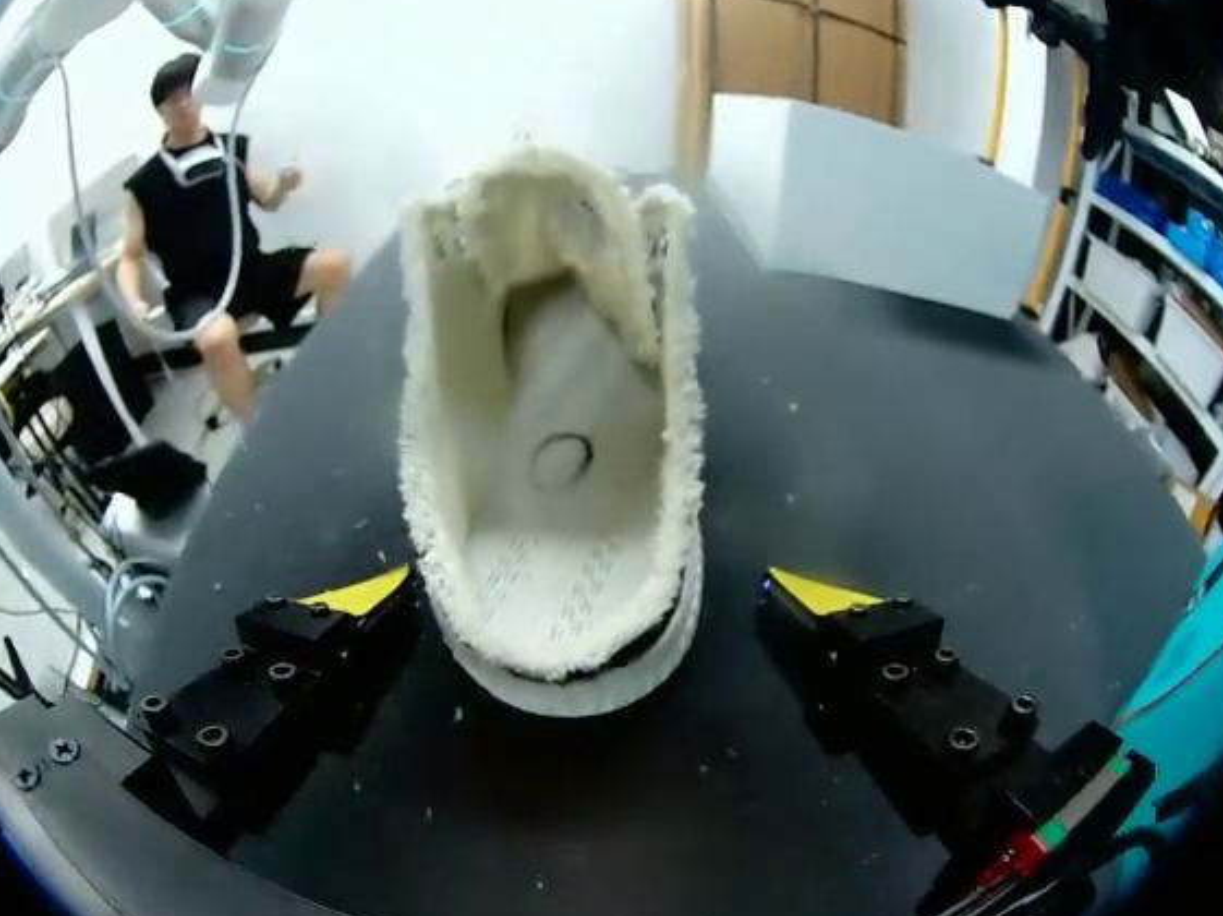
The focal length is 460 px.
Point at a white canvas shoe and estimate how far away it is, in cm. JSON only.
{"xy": [552, 417], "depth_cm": 18.4}
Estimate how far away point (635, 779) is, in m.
0.094
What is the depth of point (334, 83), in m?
1.094
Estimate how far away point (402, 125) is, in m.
1.238
